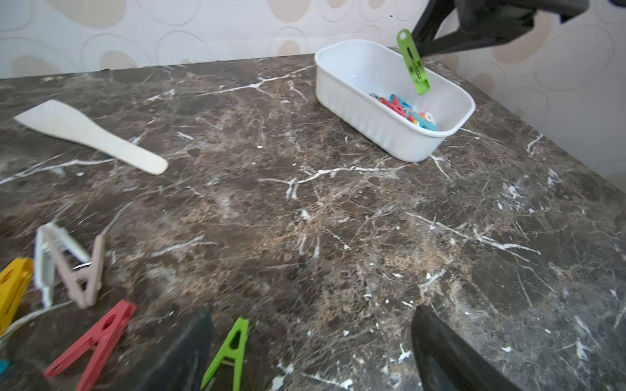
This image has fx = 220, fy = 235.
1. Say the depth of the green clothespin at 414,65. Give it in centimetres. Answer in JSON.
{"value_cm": 20.9}
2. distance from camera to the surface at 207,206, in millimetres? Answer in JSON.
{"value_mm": 252}
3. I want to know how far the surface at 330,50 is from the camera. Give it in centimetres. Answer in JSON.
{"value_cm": 38.0}
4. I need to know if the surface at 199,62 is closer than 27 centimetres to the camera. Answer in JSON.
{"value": false}
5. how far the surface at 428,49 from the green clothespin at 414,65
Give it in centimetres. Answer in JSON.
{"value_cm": 1.8}
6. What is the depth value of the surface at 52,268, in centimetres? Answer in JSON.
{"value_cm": 19.4}
